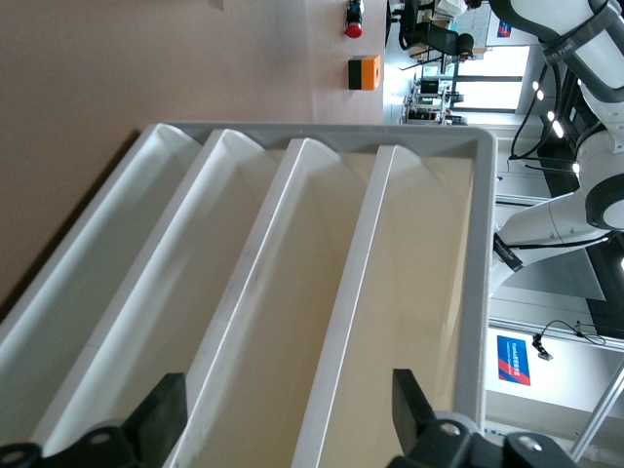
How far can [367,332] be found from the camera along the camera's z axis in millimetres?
218

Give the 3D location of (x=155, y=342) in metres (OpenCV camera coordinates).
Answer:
(-0.106, 0.069, 0.249)

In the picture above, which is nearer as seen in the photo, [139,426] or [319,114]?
[139,426]

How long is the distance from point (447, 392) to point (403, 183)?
14.6cm

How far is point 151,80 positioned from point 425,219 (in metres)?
0.27

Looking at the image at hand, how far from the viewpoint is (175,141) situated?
0.33 m

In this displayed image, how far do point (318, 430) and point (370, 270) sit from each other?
0.10 meters

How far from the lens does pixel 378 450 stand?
21.4 centimetres

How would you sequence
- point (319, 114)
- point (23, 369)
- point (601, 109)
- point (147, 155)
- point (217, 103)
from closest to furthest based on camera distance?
point (23, 369) → point (147, 155) → point (217, 103) → point (601, 109) → point (319, 114)

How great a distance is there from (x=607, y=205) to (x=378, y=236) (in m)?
0.50

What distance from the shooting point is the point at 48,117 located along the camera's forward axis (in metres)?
0.25

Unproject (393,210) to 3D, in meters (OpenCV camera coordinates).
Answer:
(0.055, -0.020, 0.265)

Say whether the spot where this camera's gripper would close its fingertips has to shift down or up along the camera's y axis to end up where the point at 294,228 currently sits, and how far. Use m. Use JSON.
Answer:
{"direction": "up", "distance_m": 0.069}

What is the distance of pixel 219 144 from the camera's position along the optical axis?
29.6cm

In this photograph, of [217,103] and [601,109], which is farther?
[601,109]

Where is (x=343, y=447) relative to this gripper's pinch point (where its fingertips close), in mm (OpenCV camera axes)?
(25, 44, 26)

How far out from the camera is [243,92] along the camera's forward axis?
18.79 inches

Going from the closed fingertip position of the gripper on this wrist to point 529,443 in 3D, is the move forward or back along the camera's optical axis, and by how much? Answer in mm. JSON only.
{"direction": "back", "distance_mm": 68}

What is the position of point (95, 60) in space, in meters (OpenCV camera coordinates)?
(-0.164, -0.132, 0.279)

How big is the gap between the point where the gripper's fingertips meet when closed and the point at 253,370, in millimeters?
72

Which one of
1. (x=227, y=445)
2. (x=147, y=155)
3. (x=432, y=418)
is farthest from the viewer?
(x=147, y=155)

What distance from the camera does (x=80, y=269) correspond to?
0.866 ft

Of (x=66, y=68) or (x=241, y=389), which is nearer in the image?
(x=241, y=389)

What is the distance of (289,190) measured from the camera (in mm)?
265

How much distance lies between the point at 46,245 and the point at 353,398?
0.753ft

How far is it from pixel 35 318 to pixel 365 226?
0.22 meters

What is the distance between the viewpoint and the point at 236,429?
21.5 centimetres
